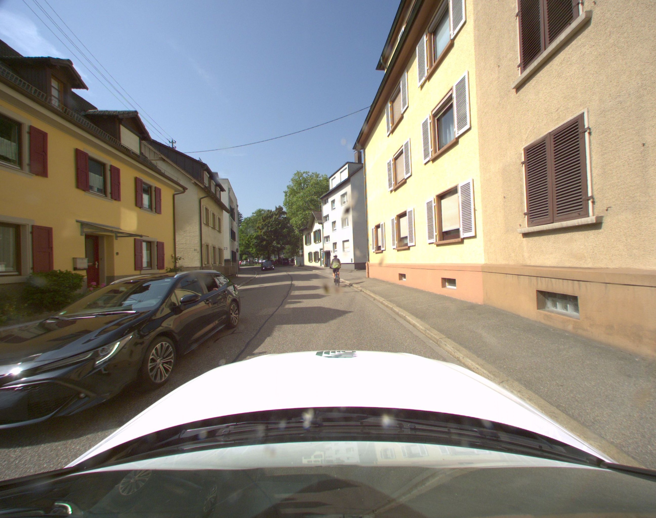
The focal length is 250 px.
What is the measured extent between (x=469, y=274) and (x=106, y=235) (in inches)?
503

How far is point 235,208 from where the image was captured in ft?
120

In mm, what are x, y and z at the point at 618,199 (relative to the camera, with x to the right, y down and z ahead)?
(3735, -746, 3205)

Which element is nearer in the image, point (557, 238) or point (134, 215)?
point (557, 238)

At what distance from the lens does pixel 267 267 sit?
39173mm

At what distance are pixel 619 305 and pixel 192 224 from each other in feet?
62.3

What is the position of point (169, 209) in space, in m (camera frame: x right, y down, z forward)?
(-8.81, -2.57, 13.27)

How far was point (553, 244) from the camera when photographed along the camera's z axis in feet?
13.8

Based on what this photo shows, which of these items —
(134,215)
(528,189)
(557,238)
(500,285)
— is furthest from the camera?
(134,215)

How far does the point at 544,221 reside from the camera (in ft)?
14.0

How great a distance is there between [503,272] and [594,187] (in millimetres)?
2294

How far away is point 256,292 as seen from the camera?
501 inches

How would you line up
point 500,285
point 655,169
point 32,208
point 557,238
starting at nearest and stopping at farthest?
point 655,169, point 557,238, point 500,285, point 32,208

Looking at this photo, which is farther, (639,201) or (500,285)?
(500,285)

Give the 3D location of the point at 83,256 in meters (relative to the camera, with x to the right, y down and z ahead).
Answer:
(-8.26, -0.02, 8.14)

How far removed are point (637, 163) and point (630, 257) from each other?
1142mm

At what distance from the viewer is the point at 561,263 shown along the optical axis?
405 centimetres

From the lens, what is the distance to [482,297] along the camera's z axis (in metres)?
6.21

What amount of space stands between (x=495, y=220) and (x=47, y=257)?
12.0 meters

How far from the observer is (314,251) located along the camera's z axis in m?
39.8

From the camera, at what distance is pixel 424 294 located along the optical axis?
8488mm

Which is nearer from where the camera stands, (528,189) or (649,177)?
(649,177)

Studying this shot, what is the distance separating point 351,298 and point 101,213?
9.67m
